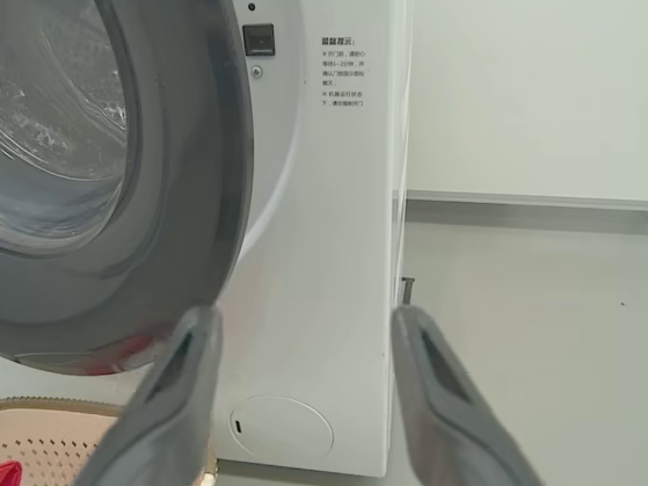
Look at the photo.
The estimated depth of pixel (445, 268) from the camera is 101.3 cm.
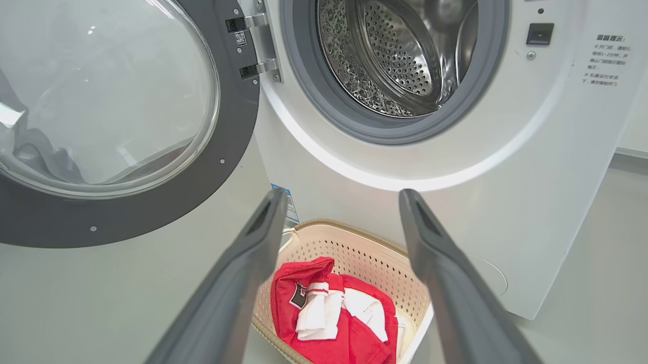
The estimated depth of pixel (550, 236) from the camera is 36.8 cm.
